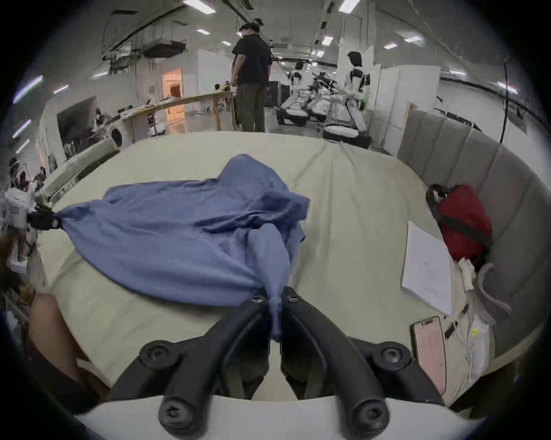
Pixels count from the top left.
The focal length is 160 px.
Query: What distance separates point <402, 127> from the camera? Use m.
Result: 1.798 m
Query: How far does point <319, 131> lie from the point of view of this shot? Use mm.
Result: 3035 mm
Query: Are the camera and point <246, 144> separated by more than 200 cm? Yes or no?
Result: no
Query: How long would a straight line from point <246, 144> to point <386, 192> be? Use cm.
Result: 61.8 cm
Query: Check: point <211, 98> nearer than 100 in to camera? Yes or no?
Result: yes
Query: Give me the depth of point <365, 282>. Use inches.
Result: 8.8 in
